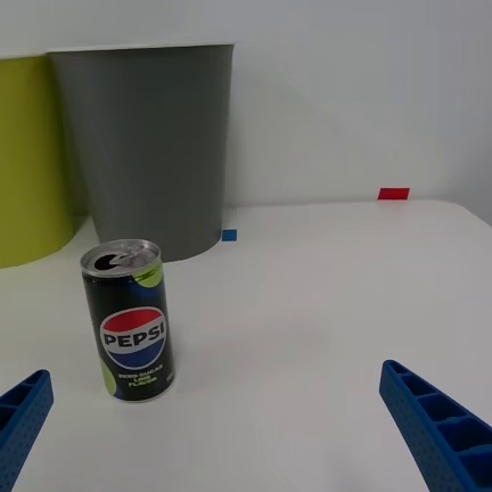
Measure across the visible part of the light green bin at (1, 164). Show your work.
Physical span ≈ 23.0 cm
Edges: (15, 58), (15, 265)
Apparent span = 265 − 58 = 207 px
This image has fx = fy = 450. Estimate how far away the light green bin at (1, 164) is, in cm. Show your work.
Distance = focal length × physical span ÷ apparent span = 450 × 23.0 ÷ 207 = 50.0 cm
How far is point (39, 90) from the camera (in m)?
0.479
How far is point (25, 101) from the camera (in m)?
0.469
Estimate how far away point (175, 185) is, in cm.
47.8
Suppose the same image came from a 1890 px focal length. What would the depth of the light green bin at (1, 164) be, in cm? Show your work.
Distance = focal length × physical span ÷ apparent span = 1890 × 23.0 ÷ 207 = 210.0 cm
